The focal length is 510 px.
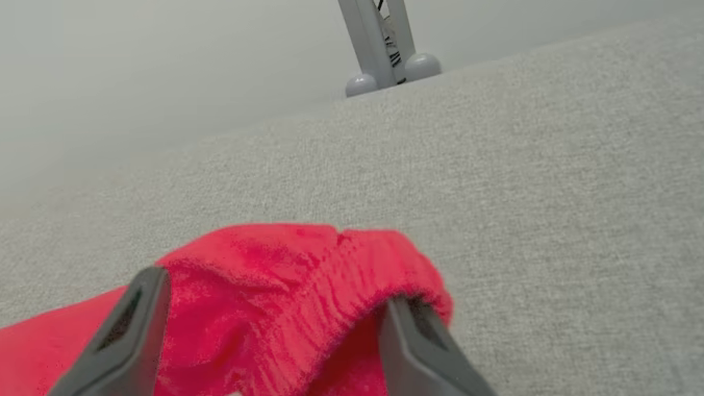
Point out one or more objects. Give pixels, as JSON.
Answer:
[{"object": "bunched waistband", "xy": [315, 276]}]

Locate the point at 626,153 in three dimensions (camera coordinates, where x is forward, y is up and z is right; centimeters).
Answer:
(23.1, 1.8, 11.1)

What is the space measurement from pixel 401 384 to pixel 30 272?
307 millimetres

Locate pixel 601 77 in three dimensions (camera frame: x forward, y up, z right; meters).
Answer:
(0.282, 0.061, 0.124)

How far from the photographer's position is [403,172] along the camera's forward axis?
0.260 m

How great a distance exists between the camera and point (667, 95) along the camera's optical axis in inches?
10.06

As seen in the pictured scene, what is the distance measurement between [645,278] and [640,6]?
0.449 meters

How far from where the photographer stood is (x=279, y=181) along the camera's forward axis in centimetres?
28.5

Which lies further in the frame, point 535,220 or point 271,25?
point 271,25

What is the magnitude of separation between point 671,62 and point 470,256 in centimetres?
15.6

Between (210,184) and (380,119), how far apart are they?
0.110 metres

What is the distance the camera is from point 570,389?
16.5cm

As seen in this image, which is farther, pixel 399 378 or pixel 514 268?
pixel 514 268

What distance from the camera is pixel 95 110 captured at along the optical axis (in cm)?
63.2

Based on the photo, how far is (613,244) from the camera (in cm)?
19.9

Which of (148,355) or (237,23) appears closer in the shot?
(148,355)

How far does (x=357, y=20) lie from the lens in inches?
21.93

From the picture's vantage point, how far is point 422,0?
548 mm
